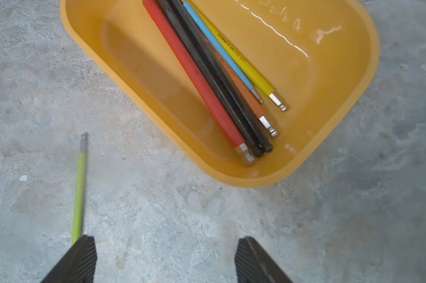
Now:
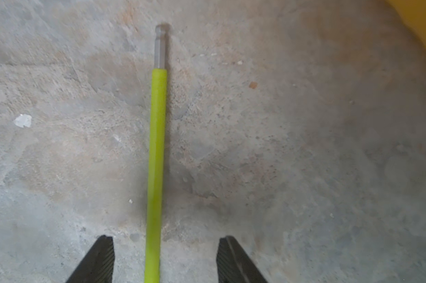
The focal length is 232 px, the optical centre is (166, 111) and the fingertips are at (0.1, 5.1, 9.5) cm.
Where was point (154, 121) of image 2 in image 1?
[79, 177]
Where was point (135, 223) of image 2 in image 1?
[69, 231]
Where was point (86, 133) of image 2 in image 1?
[50, 183]
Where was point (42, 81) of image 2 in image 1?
[34, 159]
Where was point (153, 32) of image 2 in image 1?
[82, 136]
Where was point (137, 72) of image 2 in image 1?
[74, 154]
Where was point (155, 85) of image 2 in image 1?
[80, 159]
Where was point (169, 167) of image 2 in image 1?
[86, 200]
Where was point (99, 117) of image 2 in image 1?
[56, 175]
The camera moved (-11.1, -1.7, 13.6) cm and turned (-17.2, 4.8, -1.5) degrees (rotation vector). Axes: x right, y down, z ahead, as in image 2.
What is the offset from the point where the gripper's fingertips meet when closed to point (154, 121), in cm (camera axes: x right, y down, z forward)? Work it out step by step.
Match in image 1: (79, 177)
Lens distortion: small
Without the rotation = (79, 177) rotated by (17.2, -4.8, 1.5) degrees = (59, 104)
Shift in x = 59 - 154 = -95 px
Pixels from centre = 59 - 166 = -107 px
Depth = (focal length × move right - pixels from centre × move ahead) / shift = (232 × (-11.1) - (-107) × 13.6) / (-95) = (-2575.2 - (-1455.2)) / (-95) = -1120 / (-95) = 11.8 cm
Right of the camera = (x - centre x) × depth / focal length = (154 - 166) × 11.8 / 232 = -0.6 cm
Down from the camera = (y - centre y) × depth / focal length = (121 - 111) × 11.8 / 232 = 0.5 cm
From the fingertips = (right, down, depth) - fingertips = (-0.6, 0.5, 11.8) - (0.1, 5.1, 9.5) = (-0.7, -4.6, 2.3) cm
Is that point where the fingertips would close? no
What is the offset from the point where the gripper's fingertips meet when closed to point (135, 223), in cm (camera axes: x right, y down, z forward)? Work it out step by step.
Match in image 1: (69, 231)
Lens distortion: small
Without the rotation = (69, 231) rotated by (17.2, -4.8, 1.5) degrees = (54, 153)
Shift in x = 54 - 135 = -81 px
Pixels from centre = 54 - 166 = -112 px
Depth = (focal length × move right - pixels from centre × move ahead) / shift = (232 × (-11.1) - (-112) × 13.6) / (-81) = (-2575.2 - (-1523.2)) / (-81) = -1052 / (-81) = 13.0 cm
Right of the camera ≈ -1.8 cm
Down from the camera ≈ 6.0 cm
From the fingertips = (right, down, depth) - fingertips = (-1.8, 6.0, 13.0) - (0.1, 5.1, 9.5) = (-1.9, 0.9, 3.5) cm
Is that point where the fingertips would close? no
